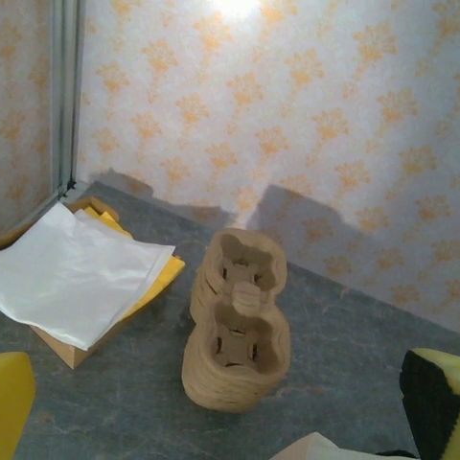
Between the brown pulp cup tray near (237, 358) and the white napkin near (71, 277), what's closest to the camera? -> the brown pulp cup tray
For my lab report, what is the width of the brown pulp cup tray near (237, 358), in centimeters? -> 11 cm
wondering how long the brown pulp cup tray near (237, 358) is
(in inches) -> 6 in
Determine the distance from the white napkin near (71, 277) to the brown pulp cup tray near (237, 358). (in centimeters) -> 26 cm
